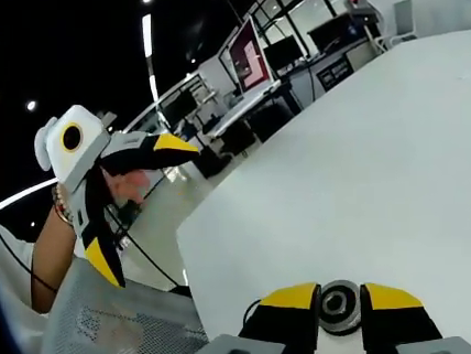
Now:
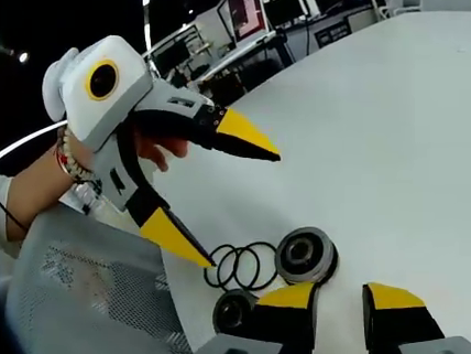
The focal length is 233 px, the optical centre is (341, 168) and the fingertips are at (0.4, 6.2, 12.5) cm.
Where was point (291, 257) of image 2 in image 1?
[327, 309]
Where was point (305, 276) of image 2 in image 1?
[341, 324]
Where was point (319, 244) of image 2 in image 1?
[351, 295]
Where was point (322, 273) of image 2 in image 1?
[357, 320]
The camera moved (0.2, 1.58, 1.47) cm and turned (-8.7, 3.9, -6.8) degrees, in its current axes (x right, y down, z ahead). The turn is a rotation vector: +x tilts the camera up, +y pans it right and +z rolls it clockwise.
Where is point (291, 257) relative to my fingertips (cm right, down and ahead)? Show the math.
Same point in image 1: (327, 309)
Lens distortion: too large to triangulate
Depth ≈ 14.4 cm
Right of the camera ≈ -3.3 cm
Down from the camera ≈ 5.9 cm
From the fingertips = (right, down, depth) - fingertips = (-3.3, 5.9, 14.4) - (0.4, 6.2, 12.5) = (-3.7, -0.3, 1.9) cm
Between the fingers? no
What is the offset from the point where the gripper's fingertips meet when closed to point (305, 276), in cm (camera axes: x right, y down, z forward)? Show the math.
Same point in image 1: (341, 324)
Lens distortion: too large to triangulate
Depth ≈ 13.4 cm
Right of the camera ≈ -2.2 cm
Down from the camera ≈ 6.7 cm
From the fingertips = (right, down, depth) - fingertips = (-2.2, 6.7, 13.4) - (0.4, 6.2, 12.5) = (-2.6, 0.5, 0.9) cm
Between the fingers? maybe
